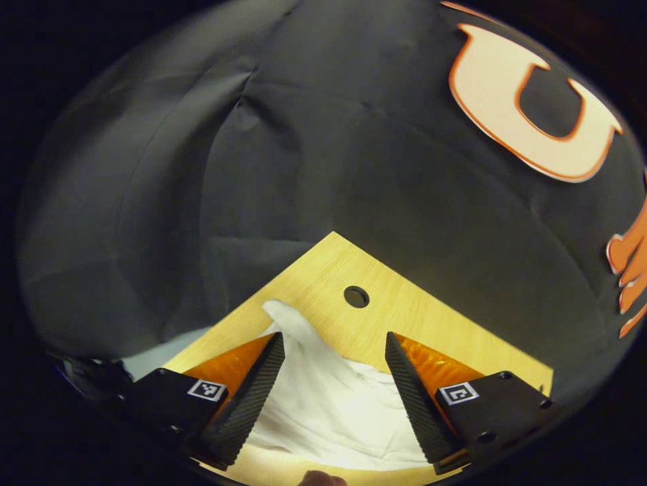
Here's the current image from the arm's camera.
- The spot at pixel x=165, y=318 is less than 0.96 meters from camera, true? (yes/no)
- Yes.
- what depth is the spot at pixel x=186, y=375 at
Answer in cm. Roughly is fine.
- 7 centimeters.
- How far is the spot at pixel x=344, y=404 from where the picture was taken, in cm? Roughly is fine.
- 23 centimeters.
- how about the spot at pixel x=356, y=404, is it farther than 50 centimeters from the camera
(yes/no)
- No.
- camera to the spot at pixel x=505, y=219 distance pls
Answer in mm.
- 295 millimeters.
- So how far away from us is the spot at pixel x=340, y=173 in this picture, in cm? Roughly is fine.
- 43 centimeters.
